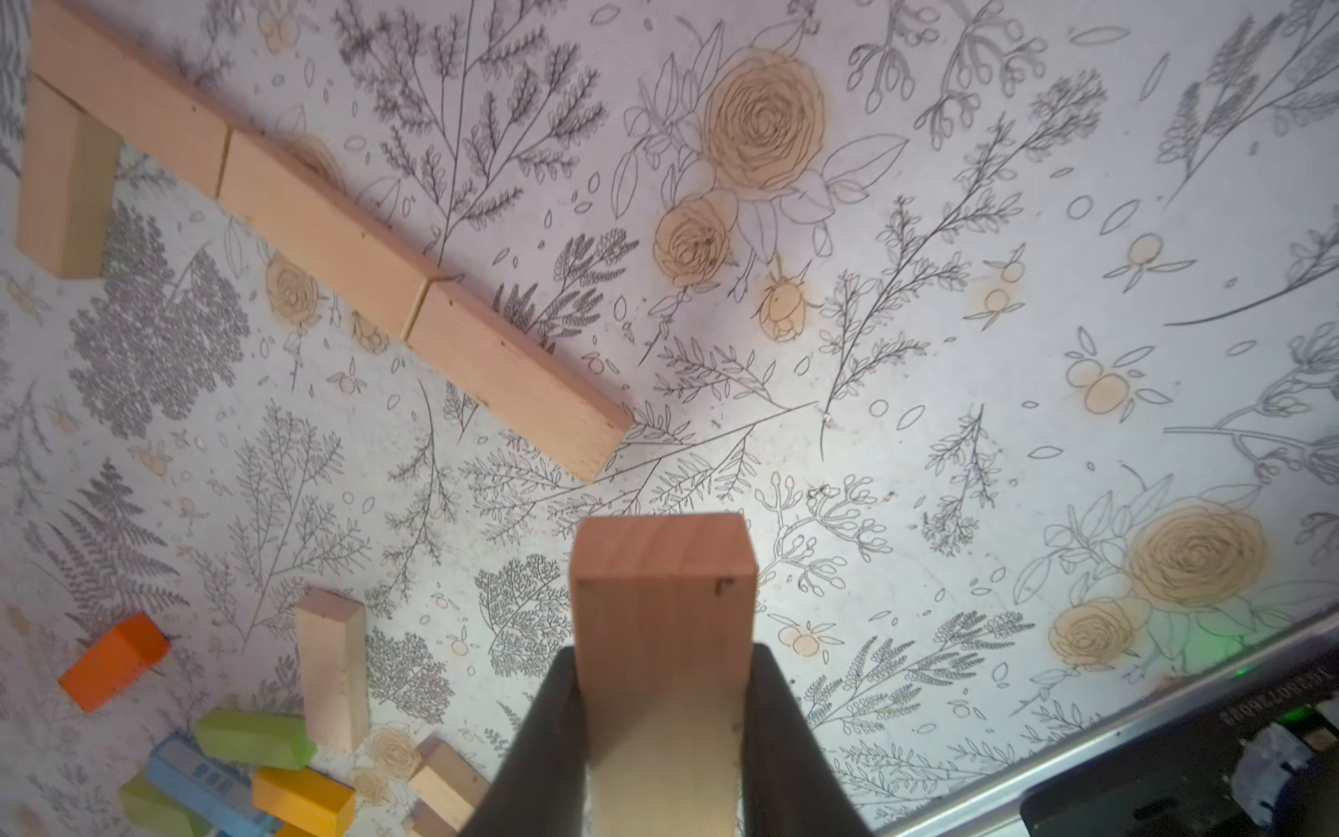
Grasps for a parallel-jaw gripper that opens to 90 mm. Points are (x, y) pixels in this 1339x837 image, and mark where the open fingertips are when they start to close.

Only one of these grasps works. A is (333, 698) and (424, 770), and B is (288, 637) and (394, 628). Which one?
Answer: B

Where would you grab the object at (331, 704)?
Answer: [[292, 658], [393, 675]]

